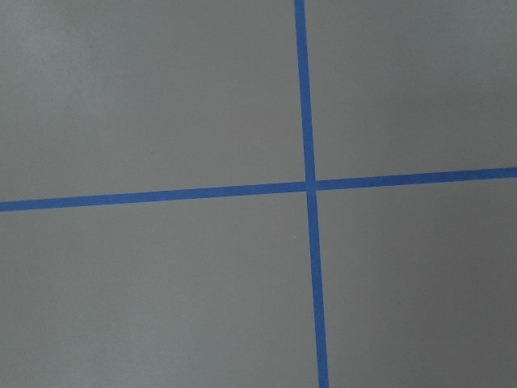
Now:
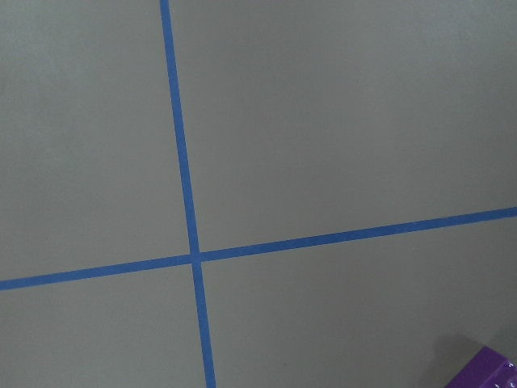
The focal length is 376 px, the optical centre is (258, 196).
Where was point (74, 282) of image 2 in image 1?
[181, 202]
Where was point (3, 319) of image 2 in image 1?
[104, 235]
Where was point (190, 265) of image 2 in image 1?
[304, 193]
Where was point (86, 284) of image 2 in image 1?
[193, 205]
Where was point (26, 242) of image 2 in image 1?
[130, 157]
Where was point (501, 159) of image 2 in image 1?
out of view
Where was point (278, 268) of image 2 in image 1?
[400, 203]
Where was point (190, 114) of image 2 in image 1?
[315, 28]
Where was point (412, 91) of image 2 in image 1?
out of view
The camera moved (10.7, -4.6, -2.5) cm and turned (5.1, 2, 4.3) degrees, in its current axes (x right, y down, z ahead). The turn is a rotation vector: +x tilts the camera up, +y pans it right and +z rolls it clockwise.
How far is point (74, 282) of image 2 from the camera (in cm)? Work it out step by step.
In image 1: (181, 202)
Lens distortion: small
Corrected for the turn = (181, 202) rotated by (-5.1, -2, -4.3) degrees = (169, 242)
Parallax in x = 169 - 74 = 95 px
Pixels from centre = 169 - 258 = -89 px
Depth = (focal length * move right - pixels from centre * move ahead) / parallax = (376 * 10.7 - (-89) * (-2.5)) / 95 = (4023.2 - 222.5) / 95 = 3800.7 / 95 = 40.0 cm
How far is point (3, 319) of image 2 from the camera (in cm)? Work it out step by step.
In image 1: (104, 235)
Lens distortion: small
Corrected for the turn = (104, 235) rotated by (-5.1, -2, -4.3) degrees = (91, 282)
Parallax in x = 91 - 3 = 88 px
Pixels from centre = 91 - 258 = -167 px
Depth = (focal length * move right - pixels from centre * move ahead) / parallax = (376 * 10.7 - (-167) * (-2.5)) / 88 = (4023.2 - 417.5) / 88 = 3605.7 / 88 = 41.0 cm
